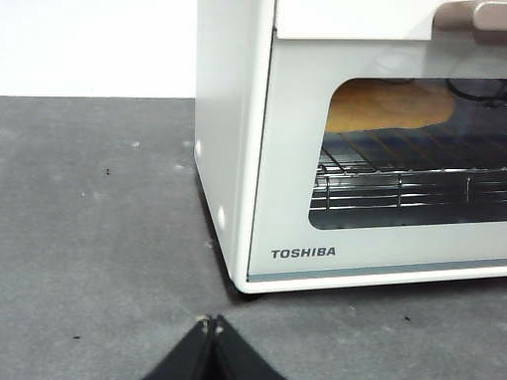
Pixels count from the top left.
[request] How far to the left or right of where the gripper is pointing is the beige handle at pixel x=479, y=15?
[reply] Roughly 107 mm right for the beige handle at pixel x=479, y=15.
[request] How far forward along the approach axis does the beige handle at pixel x=479, y=15 sit relative to the gripper's fingertips?
[reply] Close to 97 mm.
[request] Teleop check: in the wrist view, should I jog up or down to line up with the beige handle at pixel x=479, y=15, and how far?
[reply] About 92 mm up.
